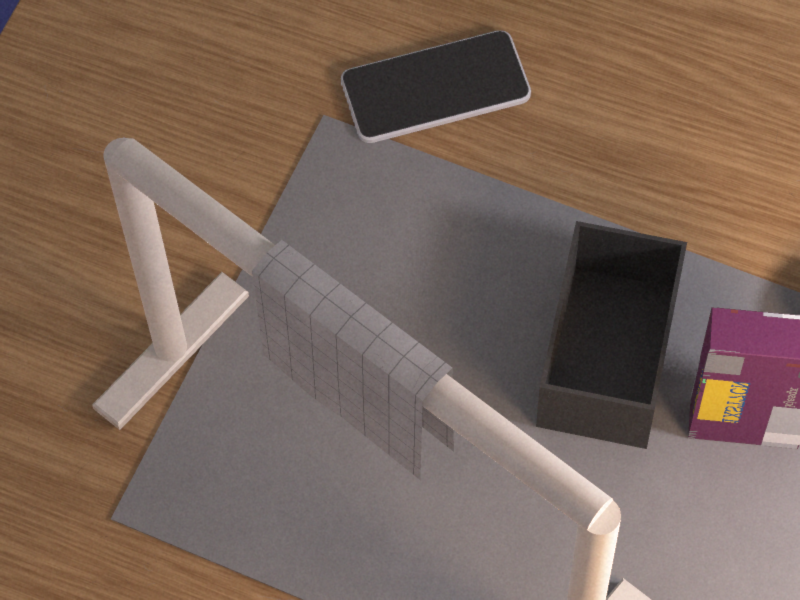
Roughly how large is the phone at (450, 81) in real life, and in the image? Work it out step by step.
True span ≈ 15.7 cm
Endpoints: (349, 108), (520, 64)
Span in the image = √((520 - 349)² + (108 - 64)²) = 177 px
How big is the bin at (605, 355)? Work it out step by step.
True span ≈ 17.2 cm
Endpoints: (589, 437), (630, 231)
Span in the image = √((630 - 589)² + (437 - 231)²) = 210 px
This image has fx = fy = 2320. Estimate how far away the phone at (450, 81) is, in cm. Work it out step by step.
Distance from the camera = focal length · true span / span in the image = 2320 · 15.7 / 177 = 205.8 cm
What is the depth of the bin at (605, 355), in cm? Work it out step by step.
Distance from the camera = focal length · true span / span in the image = 2320 · 17.2 / 210 = 190.0 cm
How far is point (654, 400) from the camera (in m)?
1.826
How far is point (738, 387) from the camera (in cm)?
179.8
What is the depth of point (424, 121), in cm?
202.6
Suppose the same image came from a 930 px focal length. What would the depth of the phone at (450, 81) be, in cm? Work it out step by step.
Distance from the camera = focal length · true span / span in the image = 930 · 15.7 / 177 = 82.5 cm
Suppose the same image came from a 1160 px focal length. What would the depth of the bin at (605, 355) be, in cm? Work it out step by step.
Distance from the camera = focal length · true span / span in the image = 1160 · 17.2 / 210 = 95.0 cm
